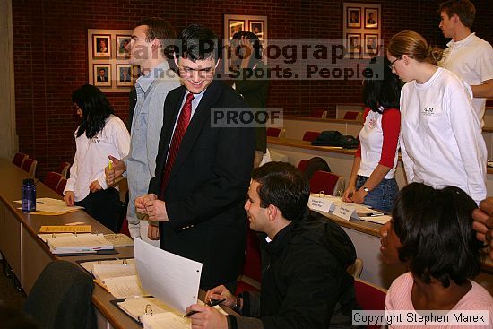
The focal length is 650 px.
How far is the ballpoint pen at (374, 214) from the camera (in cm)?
390.6
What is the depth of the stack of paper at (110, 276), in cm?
279.3
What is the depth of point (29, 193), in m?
4.324
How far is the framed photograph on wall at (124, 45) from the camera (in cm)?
1051.6
